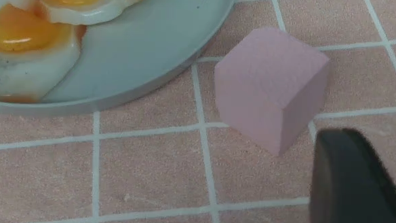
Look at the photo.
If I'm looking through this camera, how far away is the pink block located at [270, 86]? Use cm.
24.6 cm from the camera.
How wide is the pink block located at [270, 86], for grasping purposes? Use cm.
I'd put it at 4.7 cm.
